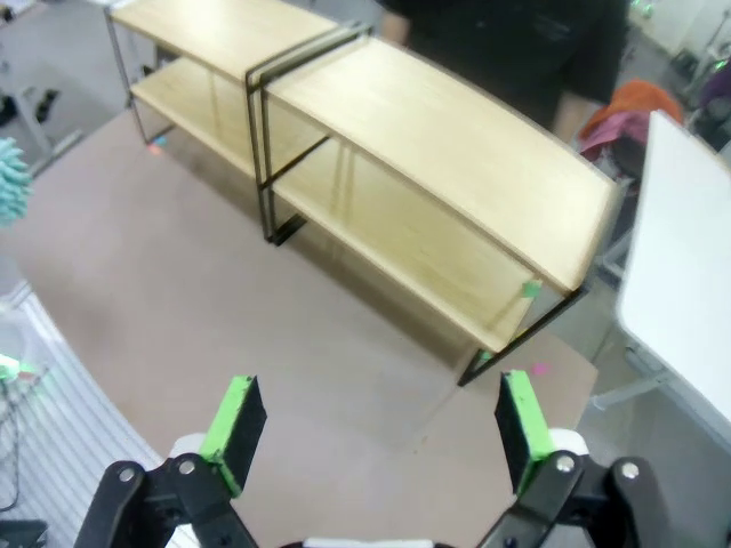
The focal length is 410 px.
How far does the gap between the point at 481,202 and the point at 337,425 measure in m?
0.39

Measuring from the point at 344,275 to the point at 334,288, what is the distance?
0.100 feet

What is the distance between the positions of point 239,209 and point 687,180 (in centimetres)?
139.8

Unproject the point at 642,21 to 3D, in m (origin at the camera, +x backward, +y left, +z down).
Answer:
(-3.486, -3.416, -3.222)

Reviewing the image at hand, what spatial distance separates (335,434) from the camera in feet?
1.93

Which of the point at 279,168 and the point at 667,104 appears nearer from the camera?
the point at 279,168

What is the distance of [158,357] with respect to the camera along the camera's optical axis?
60.1 centimetres

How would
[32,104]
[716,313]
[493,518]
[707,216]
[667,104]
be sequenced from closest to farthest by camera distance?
[493,518]
[716,313]
[707,216]
[667,104]
[32,104]

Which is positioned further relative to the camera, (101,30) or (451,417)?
(101,30)

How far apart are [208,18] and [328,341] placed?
54.8cm

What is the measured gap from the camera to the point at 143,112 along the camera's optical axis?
84.5 cm

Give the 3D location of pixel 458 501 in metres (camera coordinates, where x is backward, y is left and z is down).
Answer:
(-0.560, -0.143, 0.337)

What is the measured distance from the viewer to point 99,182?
737 millimetres

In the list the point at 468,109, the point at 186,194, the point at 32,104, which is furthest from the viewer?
the point at 32,104

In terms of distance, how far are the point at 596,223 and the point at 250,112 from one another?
1.391ft

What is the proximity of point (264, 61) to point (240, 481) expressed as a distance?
17.95 inches

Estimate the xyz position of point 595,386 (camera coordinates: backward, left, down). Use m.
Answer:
(-1.541, -0.988, 0.448)

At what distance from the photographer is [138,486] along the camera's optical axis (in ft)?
0.27

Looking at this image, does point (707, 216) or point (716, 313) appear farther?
point (707, 216)

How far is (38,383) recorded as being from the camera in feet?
2.15

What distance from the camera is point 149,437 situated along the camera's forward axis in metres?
0.54

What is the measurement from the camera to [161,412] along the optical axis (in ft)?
1.84

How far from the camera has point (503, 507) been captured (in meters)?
0.56
